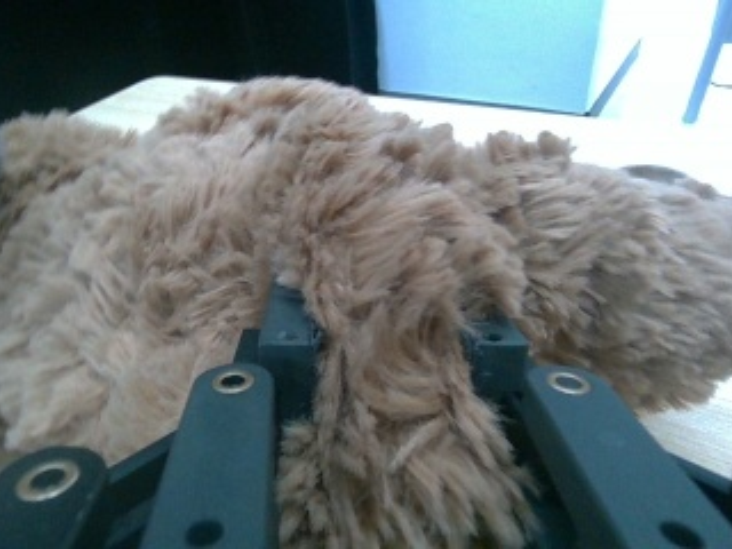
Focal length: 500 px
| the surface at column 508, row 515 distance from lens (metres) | 0.071 |
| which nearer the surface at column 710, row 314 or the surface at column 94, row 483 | surface at column 94, row 483 |
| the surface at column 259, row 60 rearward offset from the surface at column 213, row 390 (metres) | 1.380 |
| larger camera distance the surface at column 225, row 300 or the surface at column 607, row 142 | surface at column 607, row 142 |
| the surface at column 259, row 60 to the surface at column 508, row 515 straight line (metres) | 1.567 |
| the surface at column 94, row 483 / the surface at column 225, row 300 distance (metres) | 0.043 |
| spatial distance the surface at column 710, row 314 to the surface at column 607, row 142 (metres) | 0.285 |
